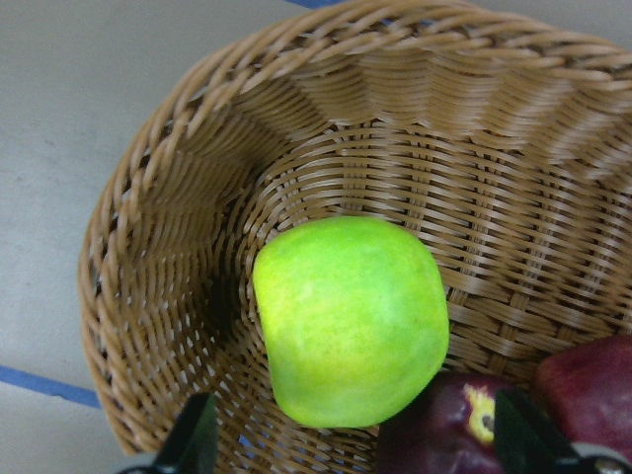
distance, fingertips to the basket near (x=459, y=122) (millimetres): 134
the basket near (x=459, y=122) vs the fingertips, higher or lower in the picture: higher
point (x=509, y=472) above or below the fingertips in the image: below
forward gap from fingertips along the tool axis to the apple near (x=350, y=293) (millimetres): 8
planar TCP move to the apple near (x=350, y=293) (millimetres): 1 to the left, 38 up
